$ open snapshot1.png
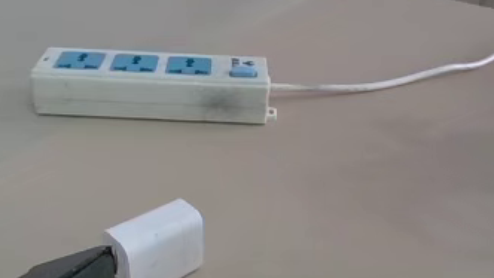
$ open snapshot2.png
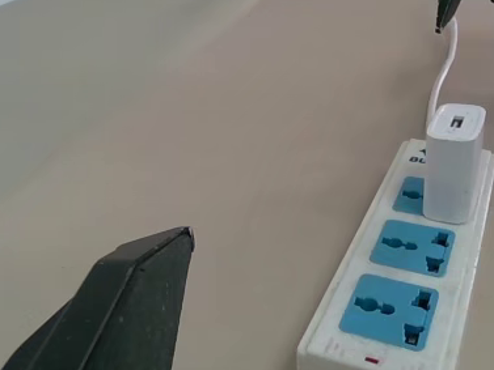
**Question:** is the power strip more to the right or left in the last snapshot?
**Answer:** right

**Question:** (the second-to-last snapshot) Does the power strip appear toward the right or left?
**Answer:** left

